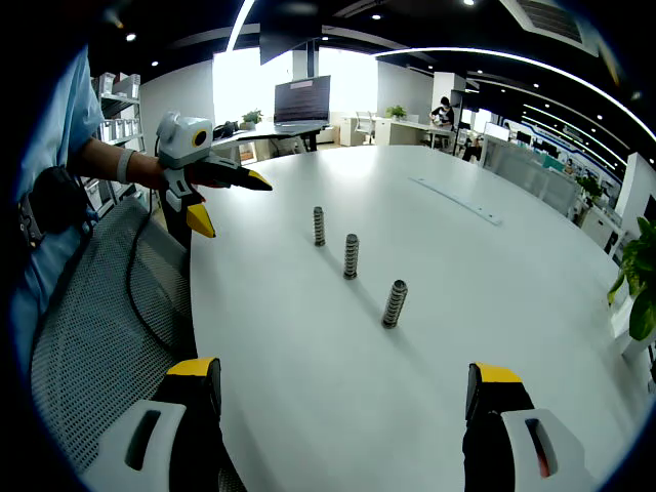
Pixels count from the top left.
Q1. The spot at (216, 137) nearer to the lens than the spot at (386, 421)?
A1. no

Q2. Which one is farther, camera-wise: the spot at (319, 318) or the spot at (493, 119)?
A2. spot at (493, 119)

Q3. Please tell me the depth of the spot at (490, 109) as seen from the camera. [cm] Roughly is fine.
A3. 214

